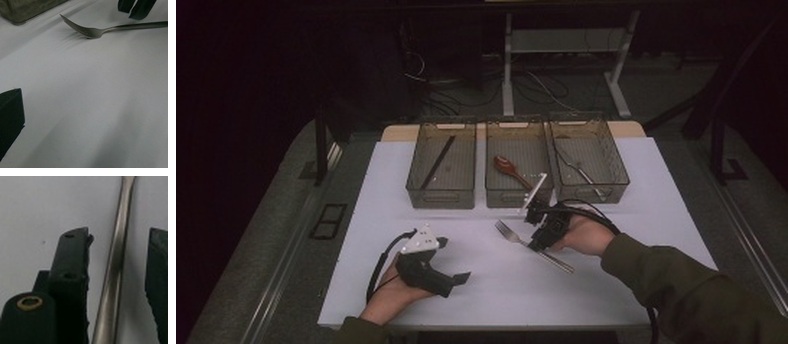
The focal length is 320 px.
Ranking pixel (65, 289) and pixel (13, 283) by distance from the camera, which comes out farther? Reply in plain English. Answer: Pixel (13, 283), I'd say.
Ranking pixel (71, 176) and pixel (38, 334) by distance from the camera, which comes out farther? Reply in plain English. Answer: Pixel (71, 176), I'd say.
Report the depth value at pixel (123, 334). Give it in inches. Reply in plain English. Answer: I'd estimate 5.2 inches.
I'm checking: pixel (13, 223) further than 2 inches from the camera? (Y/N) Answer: Y
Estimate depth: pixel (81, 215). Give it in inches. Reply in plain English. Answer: I'd say 5.1 inches.
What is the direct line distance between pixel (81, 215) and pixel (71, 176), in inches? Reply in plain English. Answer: approx 0.7 inches
